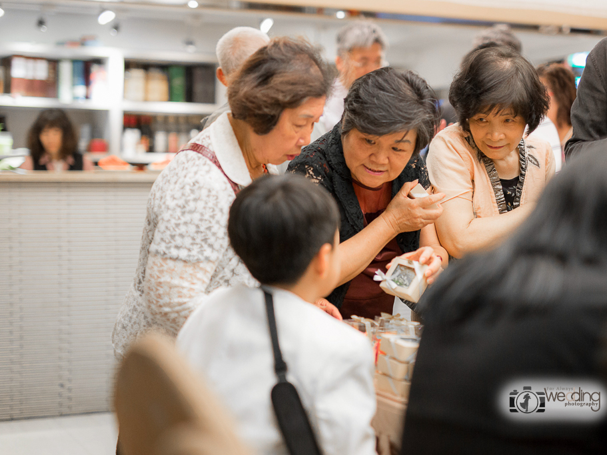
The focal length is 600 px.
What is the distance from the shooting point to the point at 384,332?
151 cm

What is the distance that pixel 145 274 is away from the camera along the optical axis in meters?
1.58

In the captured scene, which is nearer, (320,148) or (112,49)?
(320,148)

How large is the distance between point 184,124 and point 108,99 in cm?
85

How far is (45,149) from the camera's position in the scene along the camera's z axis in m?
5.60

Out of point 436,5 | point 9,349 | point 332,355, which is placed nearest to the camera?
point 332,355

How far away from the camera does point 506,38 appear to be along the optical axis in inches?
126

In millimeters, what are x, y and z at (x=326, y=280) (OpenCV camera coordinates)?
(50, 115, 1314)

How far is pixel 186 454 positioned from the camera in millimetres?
591

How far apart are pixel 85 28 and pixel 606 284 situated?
6.96 meters

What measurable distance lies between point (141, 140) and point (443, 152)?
17.1 feet

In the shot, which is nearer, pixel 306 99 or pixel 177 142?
pixel 306 99

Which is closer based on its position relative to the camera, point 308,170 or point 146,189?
point 308,170

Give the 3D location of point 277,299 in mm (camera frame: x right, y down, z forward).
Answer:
(-50, 138, 1153)

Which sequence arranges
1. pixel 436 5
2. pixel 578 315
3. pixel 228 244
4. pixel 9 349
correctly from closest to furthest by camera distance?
pixel 578 315
pixel 228 244
pixel 9 349
pixel 436 5

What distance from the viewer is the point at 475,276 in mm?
900

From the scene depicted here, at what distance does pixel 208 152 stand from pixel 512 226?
0.99 m

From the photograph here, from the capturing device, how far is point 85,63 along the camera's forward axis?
645cm

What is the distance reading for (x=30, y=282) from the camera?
3.43 m

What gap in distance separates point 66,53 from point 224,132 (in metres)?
5.47

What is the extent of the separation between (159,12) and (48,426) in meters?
4.53

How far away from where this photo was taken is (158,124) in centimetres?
671

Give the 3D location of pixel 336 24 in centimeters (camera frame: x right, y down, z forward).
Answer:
(35, -217, 641)
